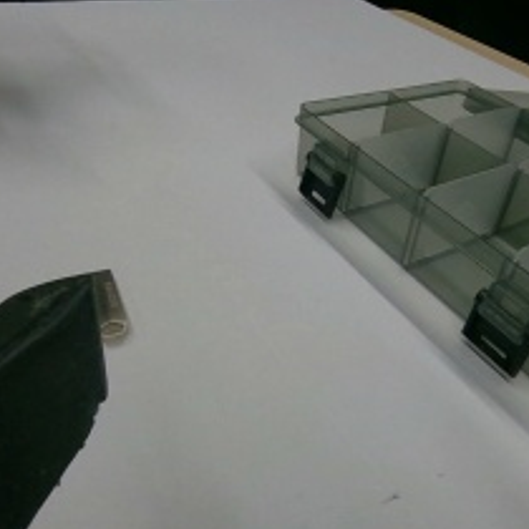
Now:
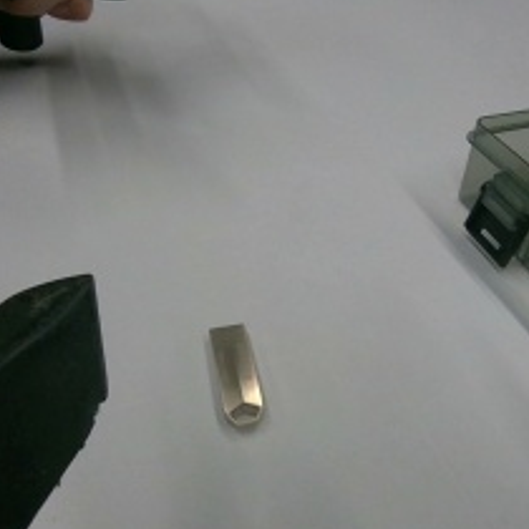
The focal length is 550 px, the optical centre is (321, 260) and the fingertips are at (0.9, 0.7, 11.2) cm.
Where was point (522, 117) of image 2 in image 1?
[339, 103]
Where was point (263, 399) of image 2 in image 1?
[127, 320]
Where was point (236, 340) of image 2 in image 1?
[104, 280]
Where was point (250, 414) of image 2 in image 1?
[116, 330]
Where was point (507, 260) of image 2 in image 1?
[331, 212]
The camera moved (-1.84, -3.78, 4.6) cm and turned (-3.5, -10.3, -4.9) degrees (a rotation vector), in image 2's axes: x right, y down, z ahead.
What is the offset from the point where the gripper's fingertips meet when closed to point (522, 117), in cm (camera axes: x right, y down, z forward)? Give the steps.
Same point in image 1: (339, 103)
Lens distortion: small
With the camera's turn undone = (339, 103) rotated by (3.5, 10.3, 4.9) degrees = (457, 68)
Parallax in x = 457 − 522 = -65 px
Pixels from centre = 457 − 321 = 136 px
Depth = (focal length × move right − pixels from centre × move ahead) / parallax = (550 × (-1.84) − 136 × 4.6) / (-65) = (-1012 − 625.6) / (-65) = -1637.6 / (-65) = 25.2 cm
Right of the camera = (x − centre x) × depth / focal length = (522 − 321) × 25.2 / 550 = 9.2 cm
Down from the camera = (y − centre y) × depth / focal length = (117 − 260) × 25.2 / 550 = -6.6 cm
Offset = (right, down, depth) − fingertips = (9.2, -6.6, 25.2) − (0.9, 0.7, 11.2) = (8.3, -7.3, 14.0) cm
Would the fingertips close on that exact spot? no
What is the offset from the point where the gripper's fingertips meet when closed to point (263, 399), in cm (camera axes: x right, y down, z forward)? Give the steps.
Same point in image 1: (127, 320)
Lens distortion: small
With the camera's turn undone = (127, 320) rotated by (3.5, 10.3, 4.9) degrees = (230, 272)
Parallax in y = 272 − 399 = -127 px
Pixels from centre = 272 − 260 = 12 px
Depth = (focal length × move down − pixels from centre × move ahead) / parallax = (550 × (-3.78) − 12 × 4.6) / (-127) = (-2079 − 55.2) / (-127) = -2134.2 / (-127) = 16.8 cm
Right of the camera = (x − centre x) × depth / focal length = (263 − 321) × 16.8 / 550 = -1.8 cm
Down from the camera = (y − centre y) × depth / focal length = (399 − 260) × 16.8 / 550 = 4.2 cm
Offset = (right, down, depth) − fingertips = (-1.8, 4.2, 16.8) − (0.9, 0.7, 11.2) = (-2.7, 3.5, 5.6) cm
Would the fingertips close on that exact spot? no
